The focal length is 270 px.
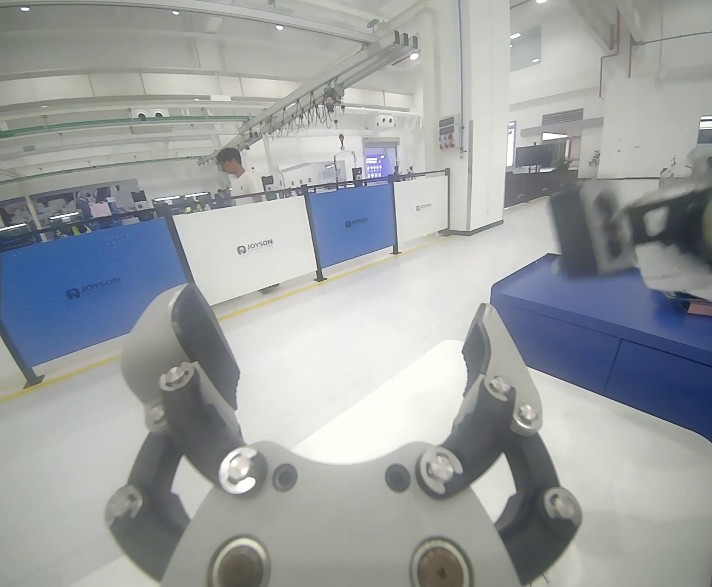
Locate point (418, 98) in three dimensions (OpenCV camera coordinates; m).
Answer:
(1.568, -4.263, 5.640)

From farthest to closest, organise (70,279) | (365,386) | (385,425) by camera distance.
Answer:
(70,279)
(365,386)
(385,425)

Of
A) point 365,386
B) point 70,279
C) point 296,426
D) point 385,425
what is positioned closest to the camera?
point 385,425

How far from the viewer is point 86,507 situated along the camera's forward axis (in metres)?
1.143

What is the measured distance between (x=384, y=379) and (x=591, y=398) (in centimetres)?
121.0

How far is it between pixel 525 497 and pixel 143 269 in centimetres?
307.3

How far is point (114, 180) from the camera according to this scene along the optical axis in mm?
4394

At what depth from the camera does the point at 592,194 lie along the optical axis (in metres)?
0.163

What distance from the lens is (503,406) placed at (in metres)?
0.076

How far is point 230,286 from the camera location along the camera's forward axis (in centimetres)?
297.5

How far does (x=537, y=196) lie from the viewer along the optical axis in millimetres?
5845

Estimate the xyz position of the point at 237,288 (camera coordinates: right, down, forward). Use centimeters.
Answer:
(-123.9, -6.3, 303.5)

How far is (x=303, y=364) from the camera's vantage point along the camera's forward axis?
1.956 m

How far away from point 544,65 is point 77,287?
8558 millimetres

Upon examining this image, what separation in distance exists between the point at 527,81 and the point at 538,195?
243.7 centimetres

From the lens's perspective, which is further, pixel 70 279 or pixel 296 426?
pixel 70 279

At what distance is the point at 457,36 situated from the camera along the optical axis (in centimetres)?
360.8

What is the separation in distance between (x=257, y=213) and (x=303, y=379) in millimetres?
1971

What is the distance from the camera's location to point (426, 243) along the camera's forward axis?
15.173 feet

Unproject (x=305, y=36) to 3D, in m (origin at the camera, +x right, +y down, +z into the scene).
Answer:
(-0.706, -4.414, 4.333)

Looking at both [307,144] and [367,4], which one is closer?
[367,4]

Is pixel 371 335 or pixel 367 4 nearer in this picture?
pixel 371 335

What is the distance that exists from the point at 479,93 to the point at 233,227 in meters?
4.107
